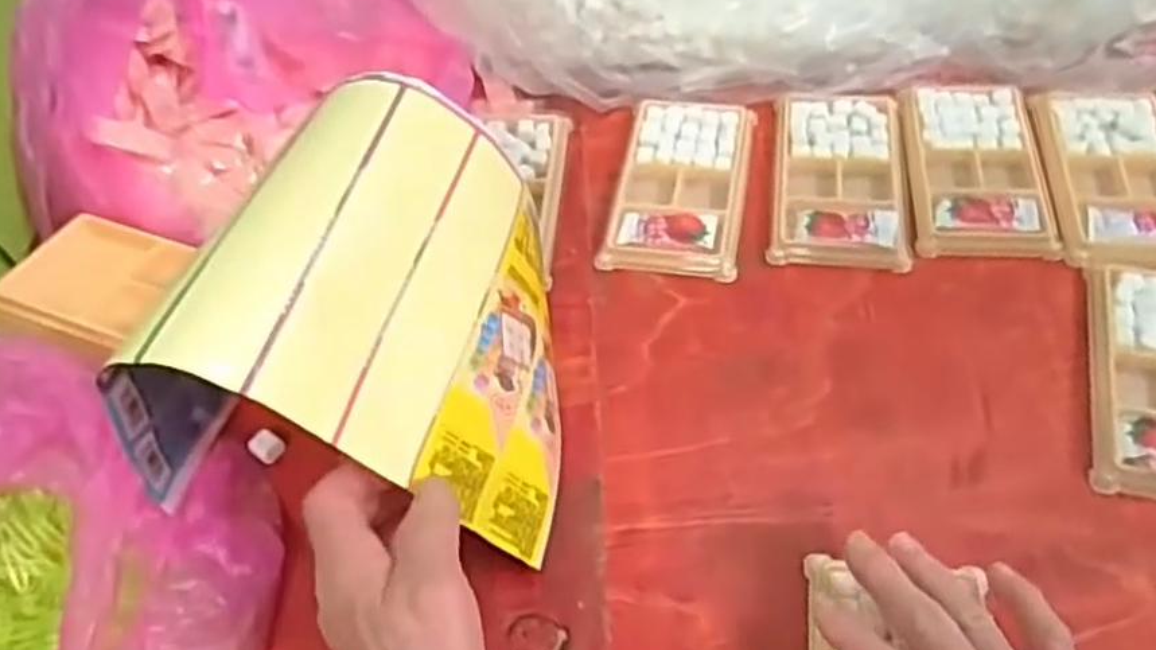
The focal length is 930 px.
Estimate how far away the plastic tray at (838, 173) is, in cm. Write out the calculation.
Edges: (838, 95), (838, 266)
Real size ≈ 10.4 cm
Size in pixels = 266 - 95 = 171 px
Depth = focal length · real size / size in pixels = 930 · 10.4 / 171 = 56.6 cm
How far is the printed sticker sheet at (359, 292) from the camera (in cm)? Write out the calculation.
Edges: (352, 78), (537, 568)
Real size ≈ 24.2 cm
Size in pixels = √((537 - 352)² + (568 - 78)²) = 524 px
Depth = focal length · real size / size in pixels = 930 · 24.2 / 524 = 43.0 cm
